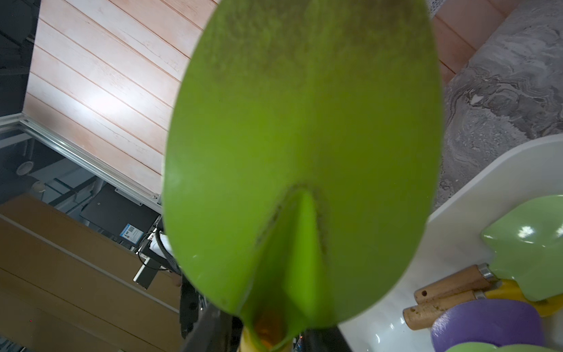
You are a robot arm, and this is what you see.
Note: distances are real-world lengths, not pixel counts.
Could you work out the distance between point (77,331) and point (310,320)? -> Approx. 250.1 centimetres
Is point (531,15) more distant from the camera than 30 centimetres? -> Yes
Given point (310,320) and point (503,134), return the one closer to the camera. -> Point (310,320)
Which of point (505,346) or point (495,231) is the shorter distance from the camera? -> Point (505,346)
depth from camera for point (493,78) -> Approx. 38.9 centimetres
What's the camera's distance to point (77,331)? -> Approx. 170.0 centimetres
Please estimate how far point (505,346) lies from point (493,78). -> Approx. 36.5 centimetres
